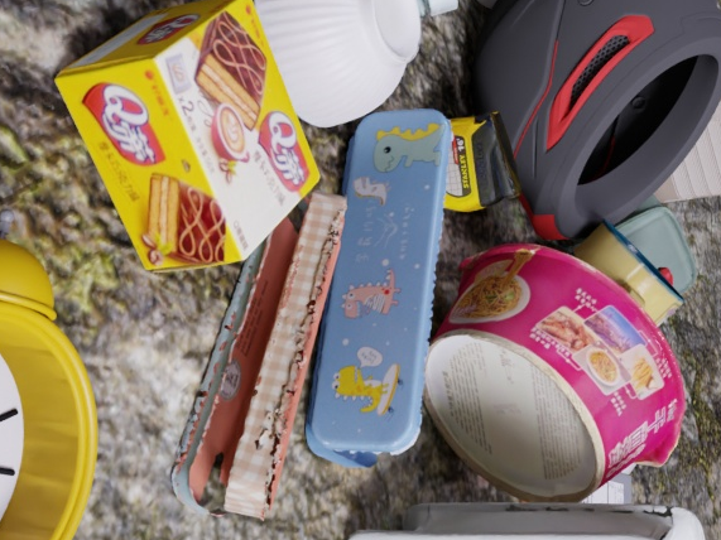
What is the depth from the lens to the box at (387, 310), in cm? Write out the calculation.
Edges: (394, 110), (356, 468)
Physical size across the line of sight ≈ 21.6 cm
Apparent size = √((394 - 356)² + (468 - 110)²) = 360 px
Focal length ≈ 1160 px
Depth = focal length × physical size / apparent size = 1160 × 21.6 / 360 = 69.6 cm
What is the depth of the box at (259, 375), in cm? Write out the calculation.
Edges: (316, 193), (226, 513)
Physical size across the line of sight ≈ 17.4 cm
Apparent size = √((316 - 226)² + (513 - 193)²) = 332 px
Depth = focal length × physical size / apparent size = 1160 × 17.4 / 332 = 60.8 cm
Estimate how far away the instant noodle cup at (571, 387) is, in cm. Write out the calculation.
Edges: (425, 381), (684, 381)
Physical size across the line of sight ≈ 16.9 cm
Apparent size = 684 - 425 = 259 px
Depth = focal length × physical size / apparent size = 1160 × 16.9 / 259 = 75.7 cm
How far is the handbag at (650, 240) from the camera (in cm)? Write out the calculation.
Edges: (629, 215), (696, 280)
Physical size across the line of sight ≈ 8.2 cm
Apparent size = √((696 - 629)² + (280 - 215)²) = 93 px
Depth = focal length × physical size / apparent size = 1160 × 8.2 / 93 = 102.3 cm
